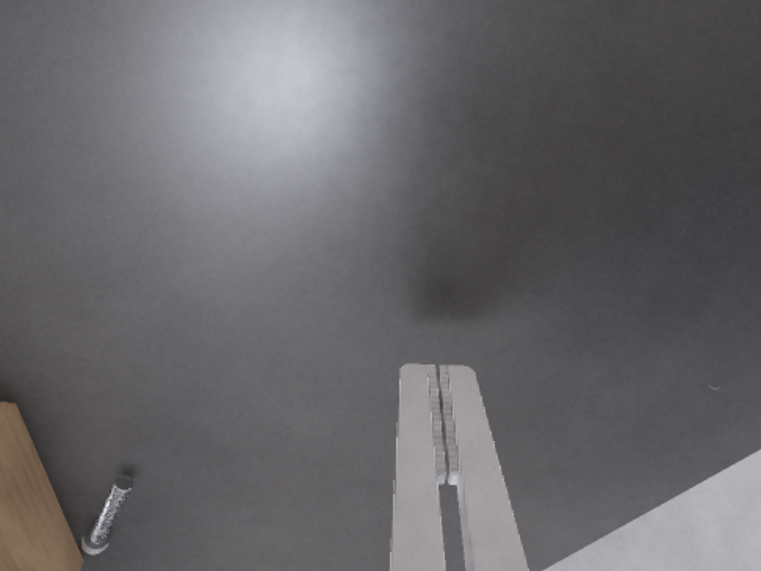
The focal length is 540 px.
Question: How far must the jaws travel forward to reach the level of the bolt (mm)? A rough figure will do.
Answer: about 7 mm

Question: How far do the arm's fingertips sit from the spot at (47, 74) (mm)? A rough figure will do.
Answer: about 104 mm

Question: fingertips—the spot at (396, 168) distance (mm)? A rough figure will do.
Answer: about 50 mm

